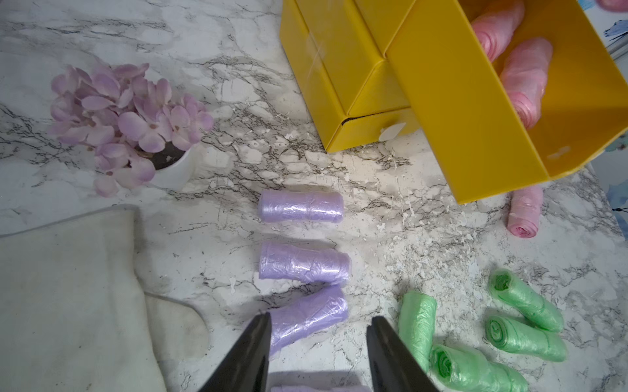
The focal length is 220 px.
How far is the green roll seen at column 509, row 289 in front of your fingers, counting only the gripper's forward direction?
[A] 10 centimeters
[B] 16 centimeters
B
Which way should the end effector shift to line up with the purple roll seen at column 282, row 204, left or right?
[A] right
[B] left
B
How far is the purple roll seen at column 282, row 204 in front of your fingers, counting only the gripper's forward direction?
[A] 8 centimeters
[B] 16 centimeters
B
what's the side-to-side gap from the fingers to the green roll seen at column 509, row 289
[A] 27 centimeters right
[B] 27 centimeters left
A
